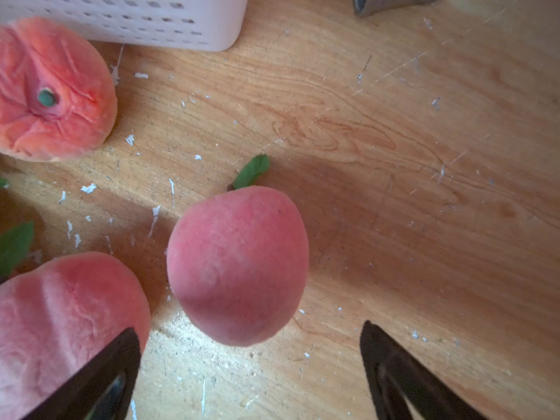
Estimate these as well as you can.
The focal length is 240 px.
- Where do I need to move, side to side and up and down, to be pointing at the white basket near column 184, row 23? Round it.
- 0.03 m left and 0.11 m up
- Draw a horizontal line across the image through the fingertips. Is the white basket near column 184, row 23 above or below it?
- above
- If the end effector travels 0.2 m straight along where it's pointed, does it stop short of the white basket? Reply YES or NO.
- NO
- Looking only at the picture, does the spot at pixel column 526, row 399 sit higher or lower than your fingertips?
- lower
